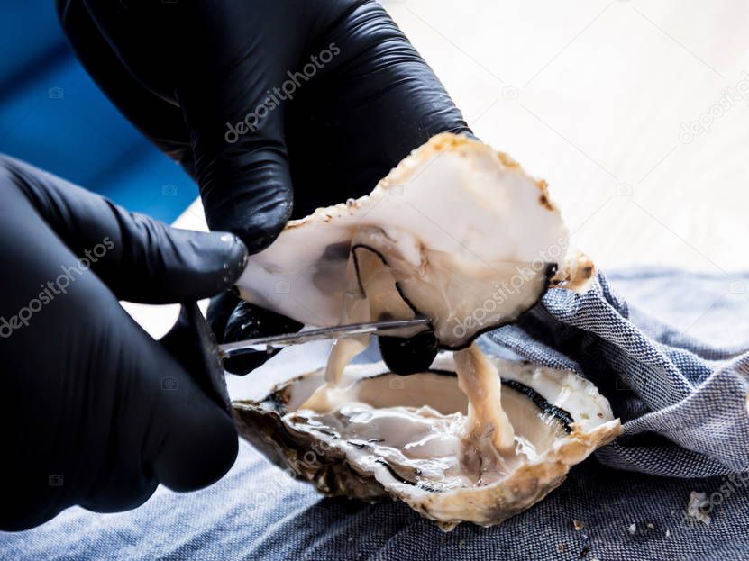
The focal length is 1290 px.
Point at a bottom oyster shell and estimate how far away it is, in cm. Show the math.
Position in the image: (424, 438)
Edges: (242, 432), (613, 438)
Size in pixels = sqrt((613 - 242)^2 + (438 - 432)^2) = 371 px
Physical size ≈ 9.6 cm
Distance = focal length * physical size / size in pixels = 1290 * 9.6 / 371 = 33.4 cm
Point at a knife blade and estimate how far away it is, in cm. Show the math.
Position in the image: (315, 335)
Edges: (218, 350), (428, 321)
Size in pixels = sqrt((428 - 218)^2 + (350 - 321)^2) = 212 px
Physical size ≈ 5.0 cm
Distance = focal length * physical size / size in pixels = 1290 * 5.0 / 212 = 30.4 cm
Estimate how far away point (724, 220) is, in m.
0.43
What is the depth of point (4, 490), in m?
0.27
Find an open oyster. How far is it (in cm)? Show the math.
Position in the image: (463, 289)
Edges: (422, 149), (444, 527)
Size in pixels = sqrt((444 - 422)^2 + (527 - 149)^2) = 379 px
Physical size ≈ 9.5 cm
Distance = focal length * physical size / size in pixels = 1290 * 9.5 / 379 = 32.3 cm
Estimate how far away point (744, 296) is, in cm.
38.5
